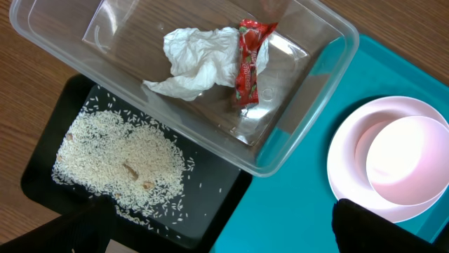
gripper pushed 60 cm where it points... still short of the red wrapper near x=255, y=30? No.
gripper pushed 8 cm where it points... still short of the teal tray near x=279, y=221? Yes.
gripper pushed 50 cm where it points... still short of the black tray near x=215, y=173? No.
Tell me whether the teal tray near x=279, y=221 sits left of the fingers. No.
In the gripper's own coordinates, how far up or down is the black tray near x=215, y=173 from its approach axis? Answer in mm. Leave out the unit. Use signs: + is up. -140
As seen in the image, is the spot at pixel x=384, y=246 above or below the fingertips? Below.
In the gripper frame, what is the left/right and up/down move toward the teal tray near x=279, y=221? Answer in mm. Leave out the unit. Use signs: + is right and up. [+84, -215]
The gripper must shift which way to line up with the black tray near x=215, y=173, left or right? left
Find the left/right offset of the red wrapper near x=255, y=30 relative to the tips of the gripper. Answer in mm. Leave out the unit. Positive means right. +39
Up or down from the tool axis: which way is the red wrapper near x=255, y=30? up
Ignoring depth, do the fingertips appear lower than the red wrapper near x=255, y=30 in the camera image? Yes.
